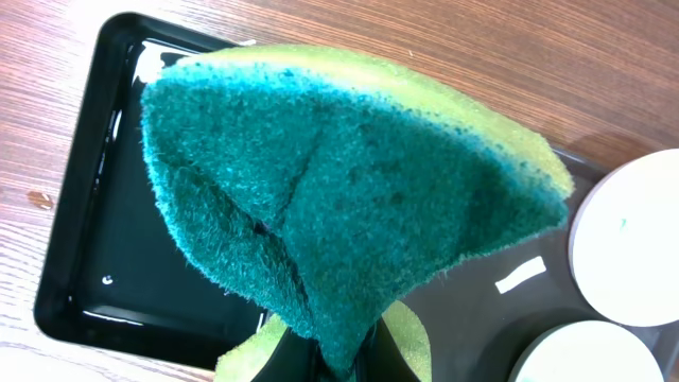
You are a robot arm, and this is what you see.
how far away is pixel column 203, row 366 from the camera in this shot approximately 29.6 centimeters
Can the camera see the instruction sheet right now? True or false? false
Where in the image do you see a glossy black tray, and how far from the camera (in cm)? column 117, row 277, 31.1 centimeters
